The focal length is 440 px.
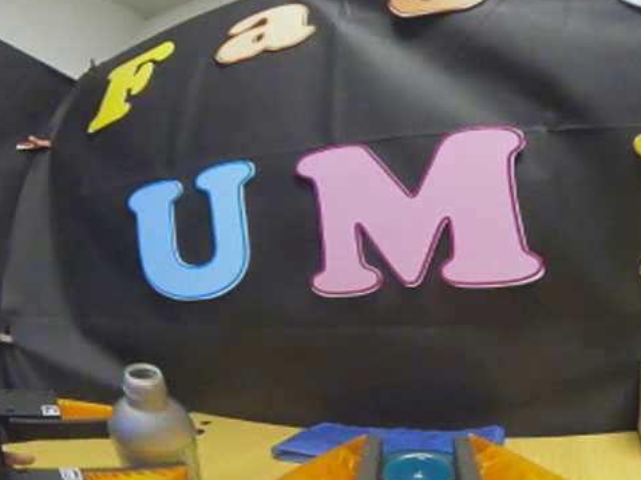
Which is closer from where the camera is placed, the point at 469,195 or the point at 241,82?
the point at 469,195

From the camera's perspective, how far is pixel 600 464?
1.239 ft

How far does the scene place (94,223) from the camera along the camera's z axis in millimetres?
1013

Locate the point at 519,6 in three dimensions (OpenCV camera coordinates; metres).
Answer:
(0.313, -0.486, 0.576)

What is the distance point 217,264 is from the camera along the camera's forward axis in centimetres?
80.3

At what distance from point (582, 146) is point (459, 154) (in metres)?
0.189

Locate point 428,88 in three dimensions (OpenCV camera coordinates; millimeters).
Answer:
(165, -288, 641)

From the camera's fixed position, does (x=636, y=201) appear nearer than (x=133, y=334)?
Yes

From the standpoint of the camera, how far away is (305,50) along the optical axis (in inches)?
30.13

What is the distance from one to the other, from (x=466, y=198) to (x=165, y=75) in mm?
824

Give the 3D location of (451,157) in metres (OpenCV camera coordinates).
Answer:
(0.195, -0.148, 0.613)

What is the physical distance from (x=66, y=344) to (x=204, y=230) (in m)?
0.590

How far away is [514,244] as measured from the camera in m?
0.559

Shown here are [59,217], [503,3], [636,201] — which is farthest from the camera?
[59,217]

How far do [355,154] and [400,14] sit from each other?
334 mm

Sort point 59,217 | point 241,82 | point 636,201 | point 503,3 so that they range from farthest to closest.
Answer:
1. point 59,217
2. point 241,82
3. point 503,3
4. point 636,201

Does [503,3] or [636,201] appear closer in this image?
[636,201]

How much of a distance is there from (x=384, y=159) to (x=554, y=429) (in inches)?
22.37

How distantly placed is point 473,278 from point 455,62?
0.414m

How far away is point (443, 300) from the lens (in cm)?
60.8

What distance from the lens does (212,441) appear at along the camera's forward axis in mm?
716

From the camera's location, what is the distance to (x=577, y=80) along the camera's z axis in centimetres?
52.4

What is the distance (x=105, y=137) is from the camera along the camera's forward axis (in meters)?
1.035
